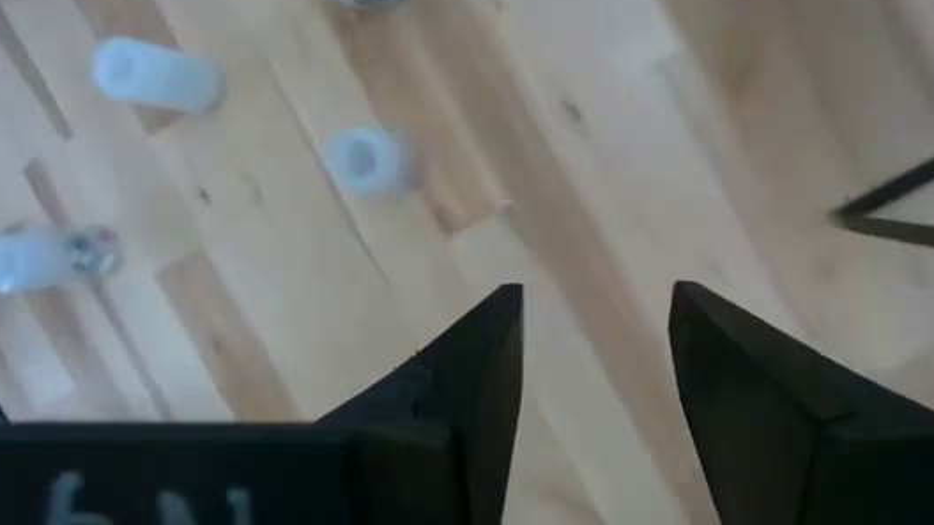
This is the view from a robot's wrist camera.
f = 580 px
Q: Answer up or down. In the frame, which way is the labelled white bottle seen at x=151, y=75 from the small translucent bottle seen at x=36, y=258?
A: Up
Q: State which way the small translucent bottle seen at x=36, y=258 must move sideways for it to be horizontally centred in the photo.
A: Right
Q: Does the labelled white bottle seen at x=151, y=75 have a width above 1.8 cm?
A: Yes
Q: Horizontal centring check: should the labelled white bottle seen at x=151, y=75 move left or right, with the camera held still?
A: Right
